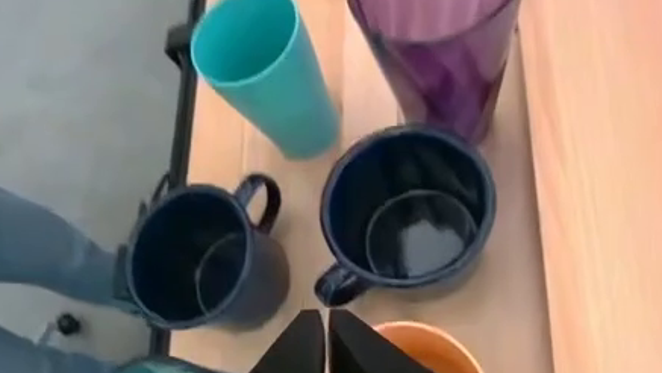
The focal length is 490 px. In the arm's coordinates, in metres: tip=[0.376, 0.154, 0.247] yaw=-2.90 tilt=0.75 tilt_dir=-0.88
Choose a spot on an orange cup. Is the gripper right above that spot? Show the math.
Orange cup: at (424, 341)
Going straight down, the gripper lands at: (435, 371)
Gap right in the image ≈ 0.004 m
Gap up in the image ≈ 0.010 m
Image right, in the arm's axes = (cos(yaw), sin(yaw)) = (cos(-2.90), sin(-2.90)) = (-0.971, -0.239)
Image up, in the arm's axes = (-sin(yaw), cos(yaw)) = (0.239, -0.971)
Move = gap right · image right + gap up · image up = 0.004 · (-0.971, -0.239) + 0.010 · (0.239, -0.971) = (-0.001, -0.011) m
Target = tip + move = (0.376, 0.154) + (-0.001, -0.011) = (0.375, 0.143) m
Length of the move = √((-0.001)² + (-0.011)²) = 0.011 m
Lined up (within 0.02 m)? 0.011 < 0.02, so yes
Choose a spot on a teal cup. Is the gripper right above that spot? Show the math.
Teal cup: at (252, 52)
Going straight down, the gripper lands at: (435, 371)
Gap right in the image ≈ -0.107 m
Gap up in the image ≈ 0.230 m
Image right, in the arm's axes = (cos(yaw), sin(yaw)) = (cos(-2.90), sin(-2.90)) = (-0.971, -0.239)
Image up, in the arm's axes = (-sin(yaw), cos(yaw)) = (0.239, -0.971)
Move = gap right · image right + gap up · image up = -0.107 · (-0.971, -0.239) + 0.230 · (0.239, -0.971) = (0.159, -0.198) m
Target = tip + move = (0.376, 0.154) + (0.159, -0.198) = (0.535, -0.044) m
Length of the move = √(0.159² + (-0.198)²) = 0.254 m
Lined up (within 0.02 m)? 0.254 ≥ 0.02, so no
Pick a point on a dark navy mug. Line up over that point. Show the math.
Dark navy mug: at (411, 193)
Going straight down, the gripper lands at: (435, 371)
Gap right in the image ≈ -0.009 m
Gap up in the image ≈ 0.130 m
Image right, in the arm's axes = (cos(yaw), sin(yaw)) = (cos(-2.90), sin(-2.90)) = (-0.971, -0.239)
Image up, in the arm's axes = (-sin(yaw), cos(yaw)) = (0.239, -0.971)
Move = gap right · image right + gap up · image up = -0.009 · (-0.971, -0.239) + 0.130 · (0.239, -0.971) = (0.040, -0.124) m
Target = tip + move = (0.376, 0.154) + (0.040, -0.124) = (0.416, 0.030) m
Length of the move = √(0.040² + (-0.124)²) = 0.130 m
Lined up already (within 0.02 m)? 0.130 ≥ 0.02, so no
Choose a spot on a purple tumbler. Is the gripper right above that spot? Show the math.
Purple tumbler: at (434, 14)
Going straight down, the gripper lands at: (435, 371)
Gap right in the image ≈ 0.025 m
Gap up in the image ≈ 0.208 m
Image right, in the arm's axes = (cos(yaw), sin(yaw)) = (cos(-2.90), sin(-2.90)) = (-0.971, -0.239)
Image up, in the arm's axes = (-sin(yaw), cos(yaw)) = (0.239, -0.971)
Move = gap right · image right + gap up · image up = 0.025 · (-0.971, -0.239) + 0.208 · (0.239, -0.971) = (0.025, -0.208) m
Target = tip + move = (0.376, 0.154) + (0.025, -0.208) = (0.401, -0.054) m
Length of the move = √(0.025² + (-0.208)²) = 0.209 m
Lined up (within 0.02 m)? 0.209 ≥ 0.02, so no
